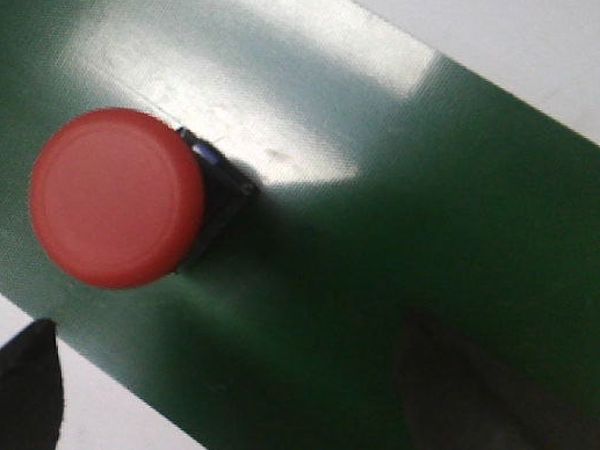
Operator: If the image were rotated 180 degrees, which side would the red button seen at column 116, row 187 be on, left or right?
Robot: right
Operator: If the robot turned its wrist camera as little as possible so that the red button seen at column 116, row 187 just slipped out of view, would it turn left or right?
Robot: right
